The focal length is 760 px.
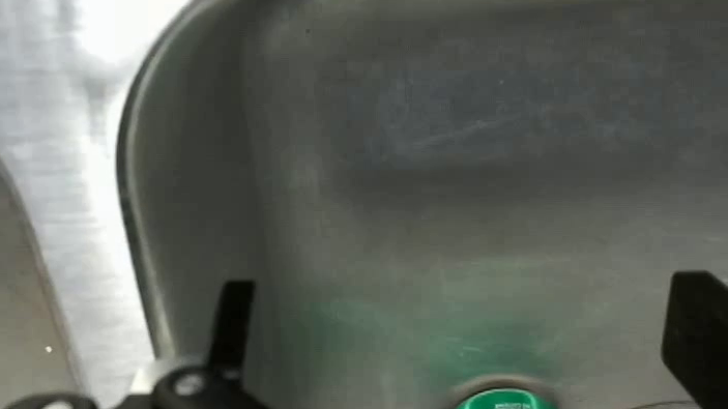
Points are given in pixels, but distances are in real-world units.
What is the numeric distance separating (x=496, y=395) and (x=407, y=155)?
0.12 metres

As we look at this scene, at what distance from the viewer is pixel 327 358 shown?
328 millimetres

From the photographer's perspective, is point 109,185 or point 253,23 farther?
point 253,23

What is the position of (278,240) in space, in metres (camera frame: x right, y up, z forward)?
(-0.033, -0.014, 0.290)

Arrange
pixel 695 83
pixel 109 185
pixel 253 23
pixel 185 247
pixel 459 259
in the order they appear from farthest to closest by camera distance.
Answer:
pixel 459 259 → pixel 695 83 → pixel 253 23 → pixel 185 247 → pixel 109 185

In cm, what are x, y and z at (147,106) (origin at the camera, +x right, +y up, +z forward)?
(-4.5, 2.0, 15.4)

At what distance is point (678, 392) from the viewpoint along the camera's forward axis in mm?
343

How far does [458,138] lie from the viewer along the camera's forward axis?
0.28 m

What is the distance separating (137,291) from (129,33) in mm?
61

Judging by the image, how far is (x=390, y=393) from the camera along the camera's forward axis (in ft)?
1.12

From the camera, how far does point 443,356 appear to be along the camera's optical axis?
0.33 m

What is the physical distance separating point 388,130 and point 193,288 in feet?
0.38

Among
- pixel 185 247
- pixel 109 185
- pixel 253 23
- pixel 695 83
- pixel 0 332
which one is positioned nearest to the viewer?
pixel 109 185

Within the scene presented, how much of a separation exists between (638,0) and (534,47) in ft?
0.12

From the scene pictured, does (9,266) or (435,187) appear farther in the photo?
(9,266)

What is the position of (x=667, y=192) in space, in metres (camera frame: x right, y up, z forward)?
(0.114, 0.005, 0.293)

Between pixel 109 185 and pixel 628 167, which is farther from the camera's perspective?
pixel 628 167

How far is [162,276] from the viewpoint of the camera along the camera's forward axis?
17.6cm

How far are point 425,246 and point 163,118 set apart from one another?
161mm

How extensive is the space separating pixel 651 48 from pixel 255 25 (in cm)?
13.5

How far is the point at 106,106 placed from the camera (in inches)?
5.87

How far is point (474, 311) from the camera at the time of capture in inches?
12.65

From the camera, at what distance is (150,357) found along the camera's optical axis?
0.18m
